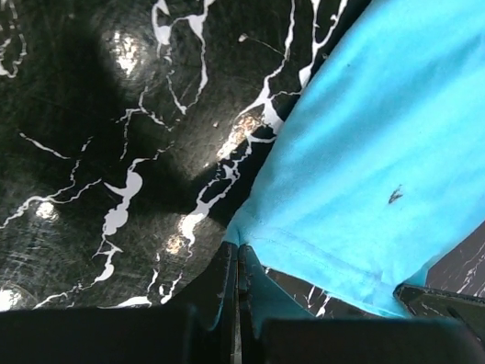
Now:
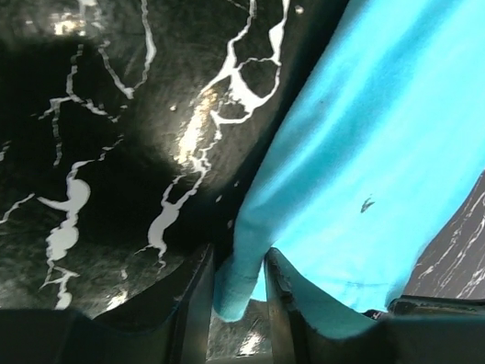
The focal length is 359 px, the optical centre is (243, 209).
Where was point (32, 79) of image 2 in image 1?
[116, 93]
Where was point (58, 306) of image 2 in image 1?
[103, 275]
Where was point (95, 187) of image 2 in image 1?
[146, 180]
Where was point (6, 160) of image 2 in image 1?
[87, 151]
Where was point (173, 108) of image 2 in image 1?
[215, 124]
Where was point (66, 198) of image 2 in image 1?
[124, 185]
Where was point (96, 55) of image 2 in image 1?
[163, 80]
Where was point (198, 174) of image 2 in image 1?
[229, 180]
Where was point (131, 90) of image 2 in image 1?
[185, 108]
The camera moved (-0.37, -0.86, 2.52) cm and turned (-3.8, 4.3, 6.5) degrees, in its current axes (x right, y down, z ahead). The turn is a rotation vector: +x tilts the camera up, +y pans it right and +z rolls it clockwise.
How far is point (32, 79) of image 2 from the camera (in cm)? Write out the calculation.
Same point in image 1: (116, 93)
Lens distortion: small
Without the rotation = (116, 93) rotated by (3.8, -4.3, -6.5) degrees = (67, 80)
Disparity in x = 67 - 32 = 35 px
Pixels from centre = 67 - 243 = -176 px
Depth = (focal length × move right - pixels from centre × move ahead) / disparity = (359 × (-0.37) - (-176) × 2.52) / 35 = (-132.83 - (-443.52)) / 35 = 310.69 / 35 = 8.9 cm
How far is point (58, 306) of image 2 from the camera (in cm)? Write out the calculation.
Same point in image 1: (103, 275)
Lens distortion: small
Without the rotation = (103, 275) rotated by (3.8, -4.3, -6.5) degrees = (80, 270)
Disparity in y = 270 - 306 = -36 px
Pixels from centre = 270 - 209 = 61 px
Depth = (focal length × move down - pixels from centre × move ahead) / disparity = (359 × (-0.86) - 61 × 2.52) / (-36) = (-308.74 - 153.72) / (-36) = -462.46 / (-36) = 12.8 cm
